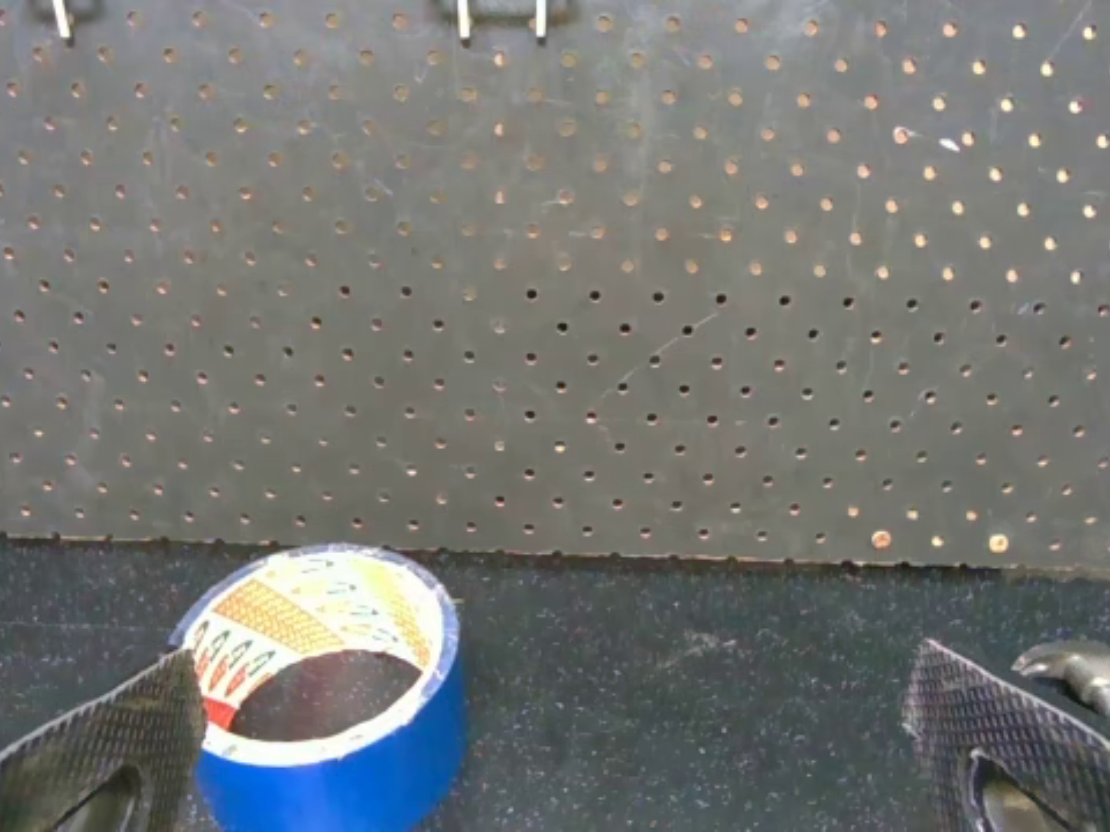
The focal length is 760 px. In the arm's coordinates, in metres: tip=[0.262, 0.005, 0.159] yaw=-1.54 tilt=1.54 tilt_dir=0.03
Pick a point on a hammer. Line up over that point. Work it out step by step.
Hammer: at (1085, 666)
Where the gripper would land: below the image
Gap right in the image ~ 0.185 m
Gap up in the image ~ 0.117 m
Image right, in the arm's axes = (cos(yaw), sin(yaw)) = (cos(-1.54), sin(-1.54)) = (0.031, -1.000)
Image up, in the arm's axes = (-sin(yaw), cos(yaw)) = (1.000, 0.031)
Move = gap right * image right + gap up * image up = 0.185 * (0.031, -1.000) + 0.117 * (1.000, 0.031) = (0.123, -0.181) m
New position = tip + move = (0.262, 0.005) + (0.123, -0.181) = (0.385, -0.176) m
Distance to move = sqrt(0.123**2 + (-0.181)**2) = 0.219 m
Already lined up (within 0.02 m)? 0.219 >= 0.02, so no
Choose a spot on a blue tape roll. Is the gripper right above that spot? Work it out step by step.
Blue tape roll: at (361, 782)
Where the gripper would land: below the image
Gap right in the image ~ -0.053 m
Gap up in the image ~ 0.058 m
Image right, in the arm's axes = (cos(yaw), sin(yaw)) = (cos(-1.54), sin(-1.54)) = (0.031, -1.000)
Image up, in the arm's axes = (-sin(yaw), cos(yaw)) = (1.000, 0.031)
Move = gap right * image right + gap up * image up = -0.053 * (0.031, -1.000) + 0.058 * (1.000, 0.031) = (0.056, 0.055) m
New position = tip + move = (0.262, 0.005) + (0.056, 0.055) = (0.318, 0.060) m
Distance to move = sqrt(0.056**2 + 0.055**2) = 0.078 m
Lined up (within 0.02 m)? 0.078 >= 0.02, so no
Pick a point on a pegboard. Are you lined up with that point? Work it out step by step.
Pegboard: at (798, 280)
Where the gripper would land: below the image
Gap right in the image ~ 0.092 m
Gap up in the image ~ 0.217 m
Image right, in the arm's axes = (cos(yaw), sin(yaw)) = (cos(-1.54), sin(-1.54)) = (0.031, -1.000)
Image up, in the arm's axes = (-sin(yaw), cos(yaw)) = (1.000, 0.031)
Move = gap right * image right + gap up * image up = 0.092 * (0.031, -1.000) + 0.217 * (1.000, 0.031) = (0.220, -0.085) m
New position = tip + move = (0.262, 0.005) + (0.220, -0.085) = (0.482, -0.080) m
Distance to move = sqrt(0.220**2 + (-0.085)**2) = 0.236 m
Lined up (within 0.02 m)? 0.236 >= 0.02, so no
